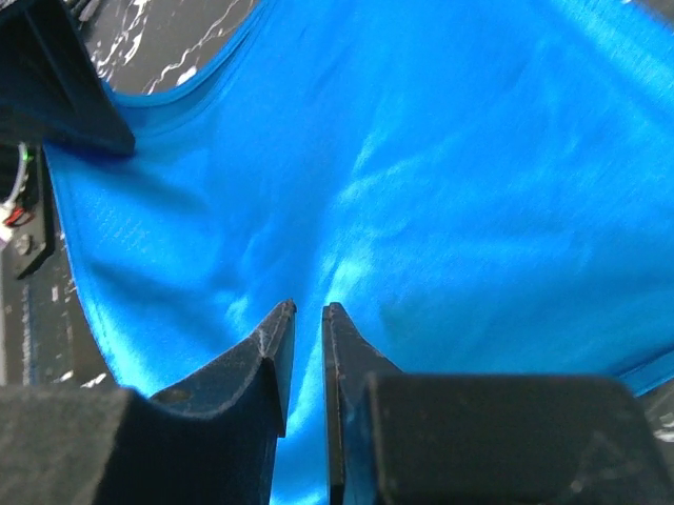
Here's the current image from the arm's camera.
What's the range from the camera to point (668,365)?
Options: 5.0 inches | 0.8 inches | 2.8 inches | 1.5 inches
5.0 inches
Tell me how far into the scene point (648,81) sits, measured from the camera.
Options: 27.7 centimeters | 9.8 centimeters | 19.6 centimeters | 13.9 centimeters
13.9 centimeters
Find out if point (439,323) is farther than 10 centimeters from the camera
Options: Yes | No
Yes
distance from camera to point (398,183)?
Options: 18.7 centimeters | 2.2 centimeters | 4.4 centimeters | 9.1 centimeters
18.7 centimeters
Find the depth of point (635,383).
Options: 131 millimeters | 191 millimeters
131 millimeters
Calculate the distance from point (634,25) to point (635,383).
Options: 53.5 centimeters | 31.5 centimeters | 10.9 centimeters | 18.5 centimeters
10.9 centimeters
